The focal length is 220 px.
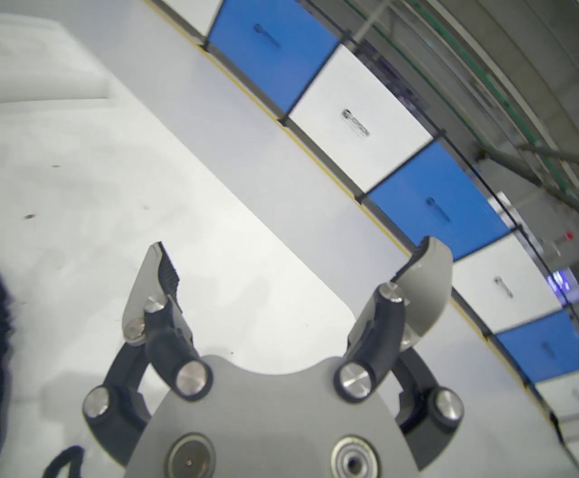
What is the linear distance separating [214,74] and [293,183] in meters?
1.728

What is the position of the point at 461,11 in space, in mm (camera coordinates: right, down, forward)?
(3270, -3974, 3341)

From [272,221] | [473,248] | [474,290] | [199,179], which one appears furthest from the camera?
[474,290]

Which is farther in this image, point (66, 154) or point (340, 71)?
point (340, 71)

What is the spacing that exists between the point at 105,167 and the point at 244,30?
3167mm

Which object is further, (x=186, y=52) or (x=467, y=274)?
(x=467, y=274)

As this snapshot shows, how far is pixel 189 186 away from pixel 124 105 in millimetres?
228

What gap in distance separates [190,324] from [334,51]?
2912 mm

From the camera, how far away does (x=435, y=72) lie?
3.877 meters

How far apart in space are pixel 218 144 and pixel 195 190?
149.5cm

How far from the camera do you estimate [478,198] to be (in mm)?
2307

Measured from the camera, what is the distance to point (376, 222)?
9.178ft

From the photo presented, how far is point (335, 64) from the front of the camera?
2.278 metres

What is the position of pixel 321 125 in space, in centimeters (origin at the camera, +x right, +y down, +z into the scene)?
(49.3, -129.7, 261.2)

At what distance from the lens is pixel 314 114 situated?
2.588 m

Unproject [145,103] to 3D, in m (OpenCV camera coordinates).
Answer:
(-0.962, -0.920, 1.505)

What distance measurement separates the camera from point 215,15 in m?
2.533

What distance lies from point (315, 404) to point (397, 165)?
114.51 inches

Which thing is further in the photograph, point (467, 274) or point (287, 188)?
point (467, 274)

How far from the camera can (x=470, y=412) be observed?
5.685 feet

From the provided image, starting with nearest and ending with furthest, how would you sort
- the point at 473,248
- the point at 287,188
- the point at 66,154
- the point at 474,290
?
the point at 66,154, the point at 287,188, the point at 473,248, the point at 474,290

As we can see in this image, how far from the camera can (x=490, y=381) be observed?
2330mm

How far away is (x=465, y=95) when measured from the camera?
12.759 feet
